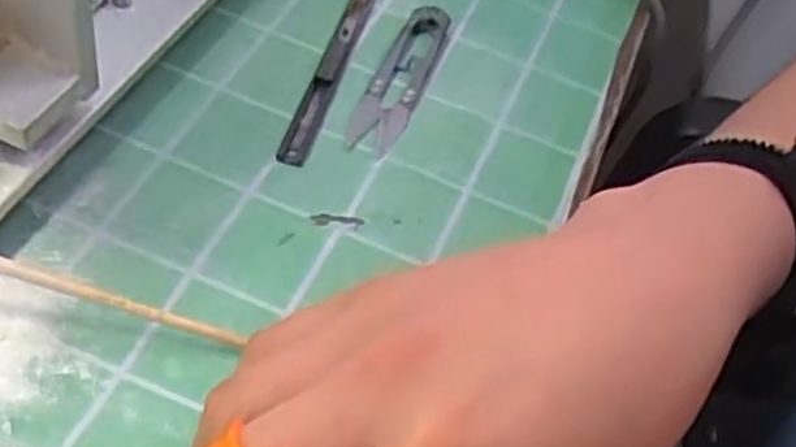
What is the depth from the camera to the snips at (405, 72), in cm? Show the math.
Edge pixels: (427, 6), (353, 148)
Real size across the view ≈ 7.3 cm
Size in the image = √((427 − 353)² + (148 − 6)²) = 160 px
Focal length ≈ 870 px
Depth = focal length × real size / size in the image = 870 × 7.3 / 160 = 39.7 cm
